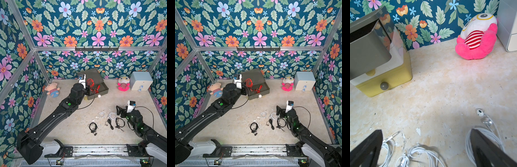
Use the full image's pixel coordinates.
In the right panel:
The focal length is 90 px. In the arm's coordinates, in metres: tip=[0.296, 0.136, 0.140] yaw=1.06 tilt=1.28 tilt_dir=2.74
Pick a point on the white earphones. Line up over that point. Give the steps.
White earphones: pixel (420, 151)
Spot straight below the gripper: (447, 158)
Gap right in the picture: about -0.057 m
Gap up in the picture: about 0.013 m
Picture right, in the arm's axes = (cos(yaw), sin(yaw)) = (cos(1.06), sin(1.06)) = (0.489, 0.872)
Picture up, in the arm's axes = (-sin(yaw), cos(yaw)) = (-0.872, 0.489)
Move = gap right * picture right + gap up * picture up = -0.057 * (0.489, 0.872) + 0.013 * (-0.872, 0.489) = (-0.039, -0.043) m
Target = tip + move = (0.296, 0.136) + (-0.039, -0.043) = (0.257, 0.093) m
Length of the move = sqrt((-0.039)^2 + (-0.043)^2) = 0.058 m
Lined up before moving (within 0.02 m)? 0.058 >= 0.02, so no
